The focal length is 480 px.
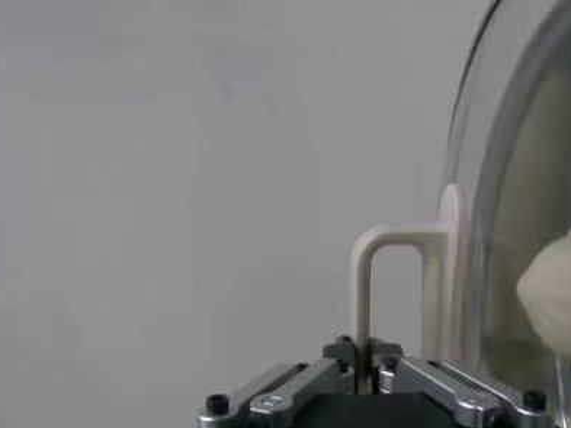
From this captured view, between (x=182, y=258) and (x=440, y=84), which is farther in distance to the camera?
(x=182, y=258)

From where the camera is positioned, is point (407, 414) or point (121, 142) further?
point (121, 142)

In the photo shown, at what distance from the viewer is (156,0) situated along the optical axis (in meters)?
0.53

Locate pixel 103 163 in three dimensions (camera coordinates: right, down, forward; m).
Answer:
(-0.200, -0.056, 0.556)

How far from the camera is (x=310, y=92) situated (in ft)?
1.70

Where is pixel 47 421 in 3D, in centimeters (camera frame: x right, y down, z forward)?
(-28.6, 25.0, 59.2)

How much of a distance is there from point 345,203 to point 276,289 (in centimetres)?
12.3

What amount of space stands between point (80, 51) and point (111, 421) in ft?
1.40

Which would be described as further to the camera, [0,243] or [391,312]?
[0,243]

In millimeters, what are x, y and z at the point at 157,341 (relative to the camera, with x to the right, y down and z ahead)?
(-147, 149, 565)

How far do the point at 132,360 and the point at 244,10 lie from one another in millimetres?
413

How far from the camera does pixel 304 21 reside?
514 millimetres

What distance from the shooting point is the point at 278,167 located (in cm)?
53.0

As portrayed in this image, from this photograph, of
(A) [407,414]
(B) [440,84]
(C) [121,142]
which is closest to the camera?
(A) [407,414]

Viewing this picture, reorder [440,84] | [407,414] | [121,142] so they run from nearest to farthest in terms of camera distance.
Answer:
1. [407,414]
2. [440,84]
3. [121,142]

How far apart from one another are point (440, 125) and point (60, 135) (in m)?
0.42

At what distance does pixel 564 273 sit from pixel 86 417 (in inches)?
21.86

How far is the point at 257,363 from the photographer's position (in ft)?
1.80

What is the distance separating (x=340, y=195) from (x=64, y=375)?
39.0 centimetres

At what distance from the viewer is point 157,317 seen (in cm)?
56.2

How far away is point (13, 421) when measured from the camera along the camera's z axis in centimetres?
59.7

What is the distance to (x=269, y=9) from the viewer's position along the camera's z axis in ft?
1.70

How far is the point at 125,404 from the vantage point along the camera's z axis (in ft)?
1.89
